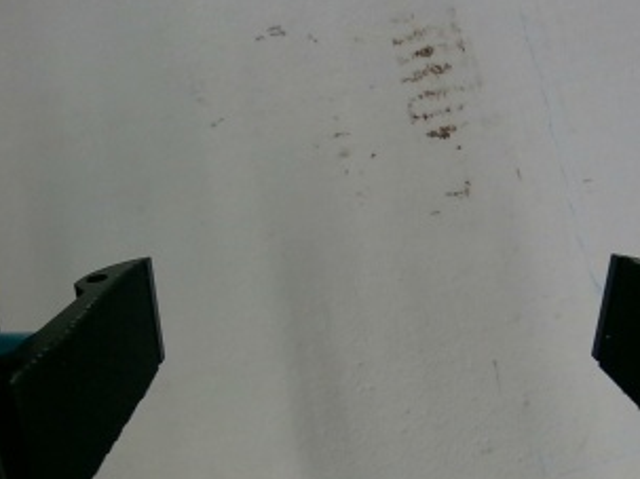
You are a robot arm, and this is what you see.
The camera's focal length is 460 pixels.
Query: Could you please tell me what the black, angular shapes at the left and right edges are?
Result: The gripper's jaws.
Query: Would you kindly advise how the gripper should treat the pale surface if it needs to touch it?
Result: Touch it lightly, without scraping.
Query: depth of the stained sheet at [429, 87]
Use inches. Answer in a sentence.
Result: The camera sees the stained sheet at [429, 87] at a depth of 9.7 inches.
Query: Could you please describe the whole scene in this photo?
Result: The view shows a pale, greyish-white surface with scattered brown marks and a faint blue line. Two dark gripper jaws come in from the left and right edges, with a bit of teal at the far left. Nothing appears to be held between the jaws.
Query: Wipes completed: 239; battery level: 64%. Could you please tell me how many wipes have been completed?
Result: 239 wipes.
